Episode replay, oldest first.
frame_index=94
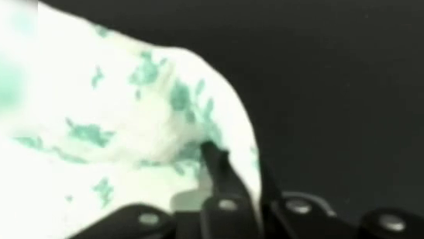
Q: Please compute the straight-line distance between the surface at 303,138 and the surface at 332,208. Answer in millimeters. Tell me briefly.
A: Roughly 67 millimetres in a straight line.
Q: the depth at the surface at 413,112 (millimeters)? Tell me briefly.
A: Roughly 417 millimetres from the viewpoint.
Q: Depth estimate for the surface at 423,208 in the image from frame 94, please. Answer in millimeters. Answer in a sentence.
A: It's about 456 millimetres away.
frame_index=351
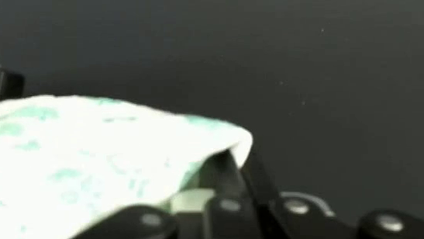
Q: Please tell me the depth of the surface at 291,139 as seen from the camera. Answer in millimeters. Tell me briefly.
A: Estimated at 380 millimetres.
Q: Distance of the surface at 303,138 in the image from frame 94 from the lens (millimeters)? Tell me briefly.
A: Roughly 409 millimetres from the viewpoint.
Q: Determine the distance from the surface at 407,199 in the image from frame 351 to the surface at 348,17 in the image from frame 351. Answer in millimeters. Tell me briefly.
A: Straight line: 141 millimetres.
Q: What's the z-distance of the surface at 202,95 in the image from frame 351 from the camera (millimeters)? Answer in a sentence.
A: I'd say 356 millimetres.
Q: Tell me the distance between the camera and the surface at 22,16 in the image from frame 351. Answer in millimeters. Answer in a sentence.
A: It's 314 millimetres away.
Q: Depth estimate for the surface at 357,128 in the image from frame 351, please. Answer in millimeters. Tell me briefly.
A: Approximately 387 millimetres.
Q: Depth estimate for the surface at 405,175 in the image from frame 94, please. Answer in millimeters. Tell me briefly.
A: 439 millimetres or so.
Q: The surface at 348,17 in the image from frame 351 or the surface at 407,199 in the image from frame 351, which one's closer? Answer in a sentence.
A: That's the surface at 348,17 in the image from frame 351.
